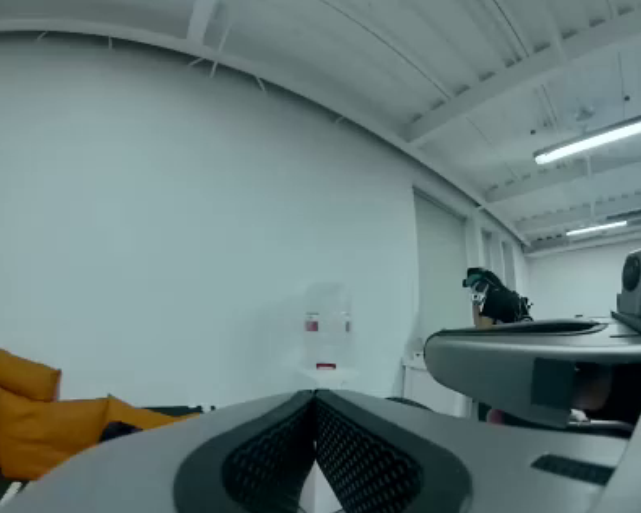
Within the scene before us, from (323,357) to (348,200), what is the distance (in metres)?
1.25

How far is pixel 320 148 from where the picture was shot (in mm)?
1920

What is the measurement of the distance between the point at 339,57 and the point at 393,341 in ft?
7.72

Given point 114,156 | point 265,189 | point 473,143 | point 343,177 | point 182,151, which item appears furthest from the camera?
point 473,143

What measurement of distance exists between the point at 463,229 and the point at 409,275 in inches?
73.76

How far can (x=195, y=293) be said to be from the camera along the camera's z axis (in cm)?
121.9

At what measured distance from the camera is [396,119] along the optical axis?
2.29m

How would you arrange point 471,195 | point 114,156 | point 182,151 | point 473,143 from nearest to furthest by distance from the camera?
1. point 114,156
2. point 182,151
3. point 473,143
4. point 471,195

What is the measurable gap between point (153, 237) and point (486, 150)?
3.46m

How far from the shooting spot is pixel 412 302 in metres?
2.26

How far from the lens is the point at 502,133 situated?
2280 mm

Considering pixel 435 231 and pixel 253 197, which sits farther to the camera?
pixel 435 231

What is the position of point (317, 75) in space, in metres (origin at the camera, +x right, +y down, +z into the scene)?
(-0.013, -1.454, 1.742)

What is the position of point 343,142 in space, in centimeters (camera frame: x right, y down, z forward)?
(20.5, -102.0, 209.0)

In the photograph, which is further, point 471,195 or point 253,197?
point 471,195

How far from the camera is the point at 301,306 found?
157.3 centimetres

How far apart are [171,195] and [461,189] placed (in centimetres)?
343.7

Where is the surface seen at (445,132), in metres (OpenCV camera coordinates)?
(1.363, -1.374, 2.409)

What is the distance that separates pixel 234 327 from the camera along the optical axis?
51.30 inches

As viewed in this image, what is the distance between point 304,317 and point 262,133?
4.314ft

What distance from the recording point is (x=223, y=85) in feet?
4.96

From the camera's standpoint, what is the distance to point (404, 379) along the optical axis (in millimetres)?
1981
